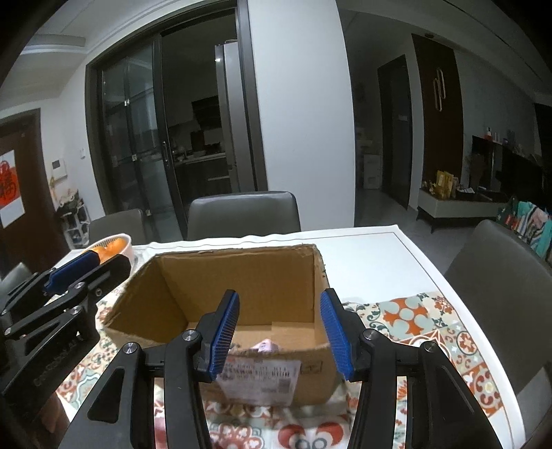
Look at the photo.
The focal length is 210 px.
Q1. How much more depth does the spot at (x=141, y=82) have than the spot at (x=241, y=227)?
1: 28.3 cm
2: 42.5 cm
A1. 2

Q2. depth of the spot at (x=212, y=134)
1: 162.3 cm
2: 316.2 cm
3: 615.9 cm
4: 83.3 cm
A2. 2

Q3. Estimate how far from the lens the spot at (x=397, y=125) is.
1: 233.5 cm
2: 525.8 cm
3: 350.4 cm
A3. 1

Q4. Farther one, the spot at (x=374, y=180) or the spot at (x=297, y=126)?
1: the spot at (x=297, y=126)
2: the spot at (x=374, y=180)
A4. 2

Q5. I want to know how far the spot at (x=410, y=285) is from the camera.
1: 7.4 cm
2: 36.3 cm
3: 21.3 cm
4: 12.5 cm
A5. 2

